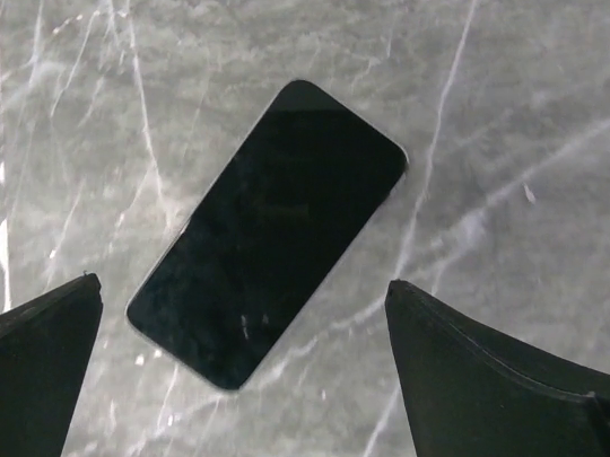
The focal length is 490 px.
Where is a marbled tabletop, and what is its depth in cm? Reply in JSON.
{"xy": [564, 128], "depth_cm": 22.7}
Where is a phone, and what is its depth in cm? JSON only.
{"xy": [268, 229], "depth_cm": 23.6}
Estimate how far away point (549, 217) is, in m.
0.23
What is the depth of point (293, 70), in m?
0.23
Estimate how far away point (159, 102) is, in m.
0.24
